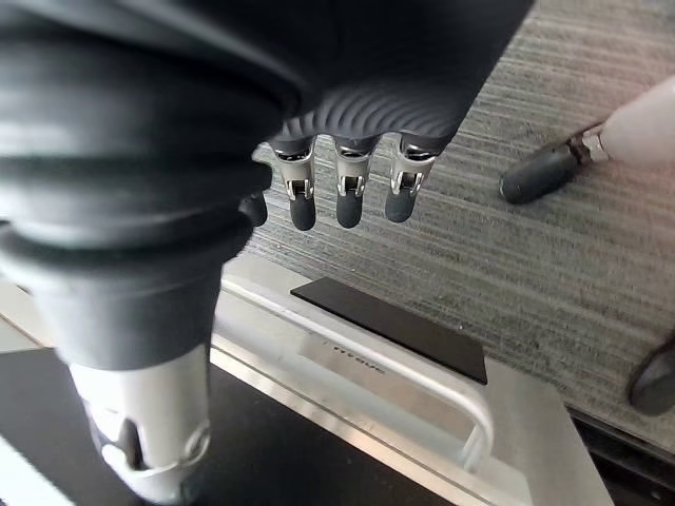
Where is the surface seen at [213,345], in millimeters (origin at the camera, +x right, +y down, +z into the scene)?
(-64, 45, 200)

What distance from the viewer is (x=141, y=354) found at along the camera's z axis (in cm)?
6.3

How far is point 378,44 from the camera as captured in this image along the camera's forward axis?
0.061 meters

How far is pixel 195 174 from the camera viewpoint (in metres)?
0.052

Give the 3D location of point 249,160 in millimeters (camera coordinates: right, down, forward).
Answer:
(-14, -21, 64)

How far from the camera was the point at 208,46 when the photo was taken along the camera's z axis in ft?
0.144

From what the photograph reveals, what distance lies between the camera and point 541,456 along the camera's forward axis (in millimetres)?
251

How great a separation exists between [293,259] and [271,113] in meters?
0.658

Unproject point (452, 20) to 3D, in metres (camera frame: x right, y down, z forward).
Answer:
(0.025, -0.046, 0.061)

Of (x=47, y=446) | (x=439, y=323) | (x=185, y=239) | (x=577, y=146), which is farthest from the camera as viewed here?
(x=439, y=323)

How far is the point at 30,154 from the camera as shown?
0.144 ft

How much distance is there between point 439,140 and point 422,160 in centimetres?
2.6

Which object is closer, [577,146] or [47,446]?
[47,446]

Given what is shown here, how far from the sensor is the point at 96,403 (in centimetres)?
6.7

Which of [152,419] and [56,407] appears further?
[56,407]

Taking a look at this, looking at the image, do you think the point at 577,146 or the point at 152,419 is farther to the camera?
the point at 577,146

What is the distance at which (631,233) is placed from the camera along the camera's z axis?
496 mm

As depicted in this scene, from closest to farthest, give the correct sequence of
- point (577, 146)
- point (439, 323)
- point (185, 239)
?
point (185, 239)
point (577, 146)
point (439, 323)

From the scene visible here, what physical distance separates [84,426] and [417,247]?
555 millimetres

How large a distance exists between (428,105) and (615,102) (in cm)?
60.6

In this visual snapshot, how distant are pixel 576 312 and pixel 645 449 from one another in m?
0.250

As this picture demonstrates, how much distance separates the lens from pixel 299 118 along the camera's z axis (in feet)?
0.249

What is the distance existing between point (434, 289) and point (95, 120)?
0.622 m
